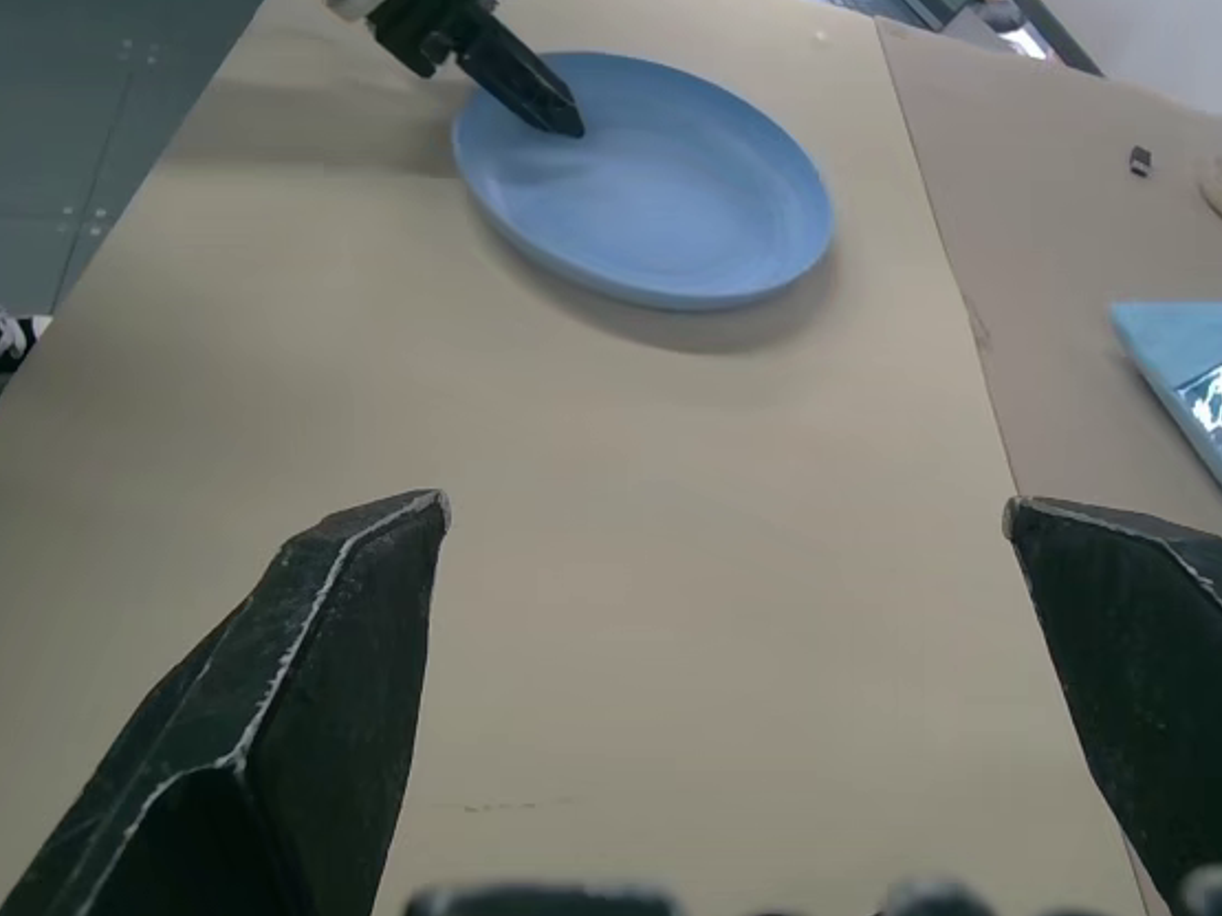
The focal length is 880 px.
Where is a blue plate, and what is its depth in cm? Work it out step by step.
Position in the image: (652, 175)
Endpoints: (456, 120), (828, 244)
Size in pixels = √((828 − 456)² + (244 − 120)²) = 392 px
Real size ≈ 19.0 cm
Distance = focal length × real size / size in pixels = 880 × 19.0 / 392 = 42.7 cm
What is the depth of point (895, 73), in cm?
63.5
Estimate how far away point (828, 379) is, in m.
0.40
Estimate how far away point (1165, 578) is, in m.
0.07
